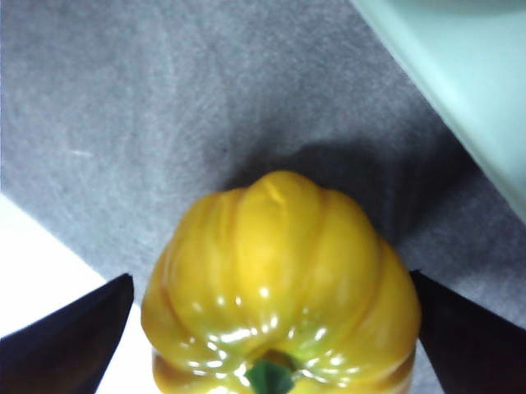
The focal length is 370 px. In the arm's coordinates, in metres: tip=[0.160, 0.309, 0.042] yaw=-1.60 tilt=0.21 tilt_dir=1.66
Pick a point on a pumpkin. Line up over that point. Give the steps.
Pumpkin: at (279, 278)
Spot straight below the gripper: (272, 284)
Gap right in the picture ≈ 0.007 m
Gap up in the picture ≈ 0.023 m
Picture right, in the arm's axes = (cos(yaw), sin(yaw)) = (cos(-1.60), sin(-1.60)) = (-0.029, -1.000)
Picture up, in the arm's axes = (-sin(yaw), cos(yaw)) = (1.000, -0.029)
Move = gap right × picture right + gap up × picture up = 0.007 × (-0.029, -1.000) + 0.023 × (1.000, -0.029) = (0.023, -0.008) m
New position = tip + move = (0.160, 0.309) + (0.023, -0.008) = (0.183, 0.301) m
Distance to move = √(0.023² + (-0.008)²) = 0.024 m
Lined up to begin with (within 0.02 m)? 0.024 ≥ 0.02, so no
